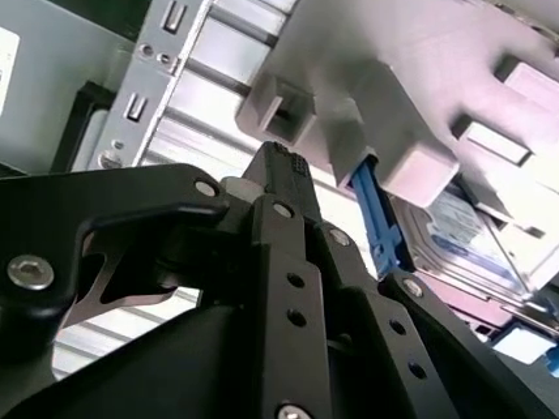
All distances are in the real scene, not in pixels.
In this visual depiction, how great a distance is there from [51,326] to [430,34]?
333mm

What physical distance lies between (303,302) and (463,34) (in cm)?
31.0

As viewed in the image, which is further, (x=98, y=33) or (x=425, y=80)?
(x=425, y=80)

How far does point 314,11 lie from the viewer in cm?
33.7

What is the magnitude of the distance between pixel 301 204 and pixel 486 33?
27.3 cm

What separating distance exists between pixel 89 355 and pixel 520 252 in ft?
1.36

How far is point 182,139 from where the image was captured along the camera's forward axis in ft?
1.28

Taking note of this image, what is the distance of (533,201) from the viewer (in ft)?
1.40

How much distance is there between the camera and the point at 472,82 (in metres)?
0.36

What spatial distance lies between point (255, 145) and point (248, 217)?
278 millimetres

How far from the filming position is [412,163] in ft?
0.79

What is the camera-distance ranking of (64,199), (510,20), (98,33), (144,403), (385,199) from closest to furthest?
(144,403) < (64,199) < (98,33) < (385,199) < (510,20)

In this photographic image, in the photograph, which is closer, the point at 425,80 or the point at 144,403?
the point at 144,403

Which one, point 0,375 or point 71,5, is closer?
point 0,375

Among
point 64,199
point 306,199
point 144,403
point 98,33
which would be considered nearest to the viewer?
point 144,403

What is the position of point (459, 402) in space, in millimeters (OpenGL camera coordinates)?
(35, -37, -103)

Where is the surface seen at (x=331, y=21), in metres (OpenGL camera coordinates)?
(0.033, 0.123, -0.341)

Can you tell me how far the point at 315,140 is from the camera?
0.39m

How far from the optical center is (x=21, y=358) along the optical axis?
0.234ft

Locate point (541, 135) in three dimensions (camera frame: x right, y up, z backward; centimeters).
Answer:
(18.8, 5.4, -38.5)

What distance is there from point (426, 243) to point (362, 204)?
0.06 metres

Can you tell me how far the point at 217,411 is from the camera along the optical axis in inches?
2.77

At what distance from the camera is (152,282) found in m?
0.11
